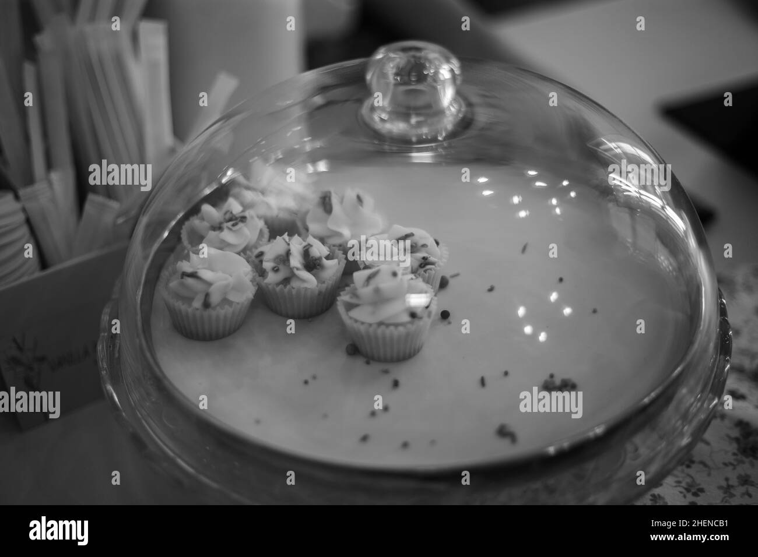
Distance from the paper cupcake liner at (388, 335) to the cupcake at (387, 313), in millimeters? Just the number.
10
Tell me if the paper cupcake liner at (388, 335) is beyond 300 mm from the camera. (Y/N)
Y
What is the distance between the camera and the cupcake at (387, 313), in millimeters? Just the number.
547
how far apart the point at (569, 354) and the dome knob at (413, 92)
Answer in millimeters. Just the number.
145
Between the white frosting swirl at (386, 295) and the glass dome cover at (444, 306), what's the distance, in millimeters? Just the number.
31
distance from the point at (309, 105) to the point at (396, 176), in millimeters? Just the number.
57
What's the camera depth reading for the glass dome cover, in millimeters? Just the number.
567
